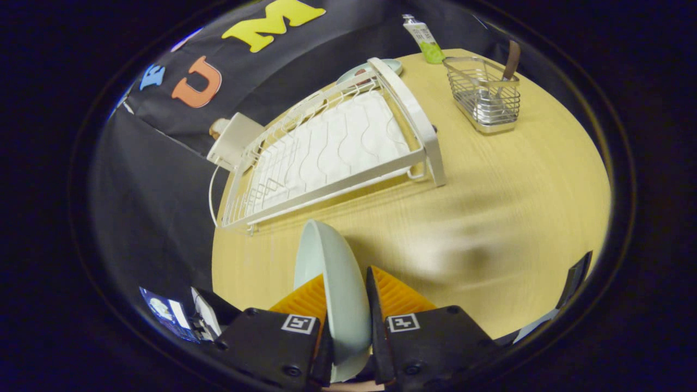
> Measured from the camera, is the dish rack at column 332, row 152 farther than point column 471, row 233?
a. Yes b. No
a
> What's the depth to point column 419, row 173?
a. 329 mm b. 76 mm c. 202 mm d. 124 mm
c
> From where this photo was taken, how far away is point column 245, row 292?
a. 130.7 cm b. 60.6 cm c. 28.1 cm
c
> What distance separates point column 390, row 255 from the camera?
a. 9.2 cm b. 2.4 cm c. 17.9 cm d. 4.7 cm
c
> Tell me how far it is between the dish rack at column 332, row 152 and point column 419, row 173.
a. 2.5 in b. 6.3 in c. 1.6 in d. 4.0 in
b
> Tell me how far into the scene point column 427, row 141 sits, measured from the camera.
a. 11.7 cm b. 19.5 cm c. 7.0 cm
a
